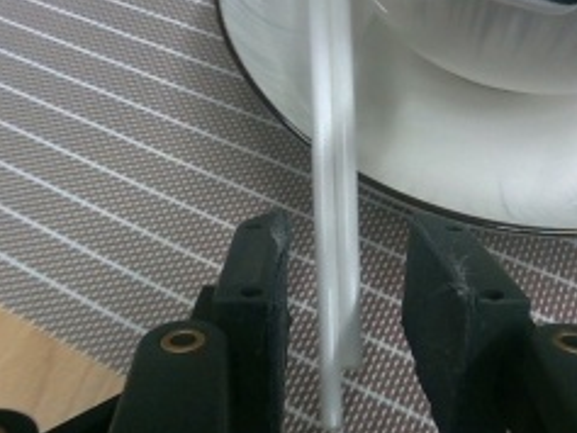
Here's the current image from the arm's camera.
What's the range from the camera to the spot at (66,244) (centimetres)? ~15.7 cm
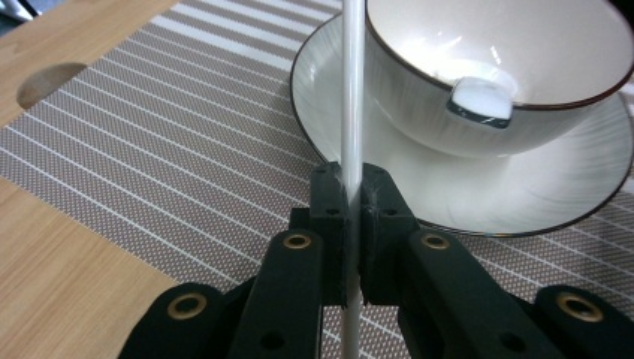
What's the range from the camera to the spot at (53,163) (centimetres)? ~18.6 cm
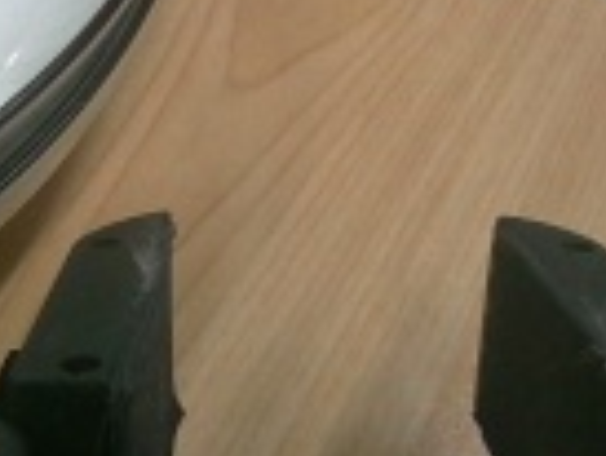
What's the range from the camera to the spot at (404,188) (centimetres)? ~14.3 cm
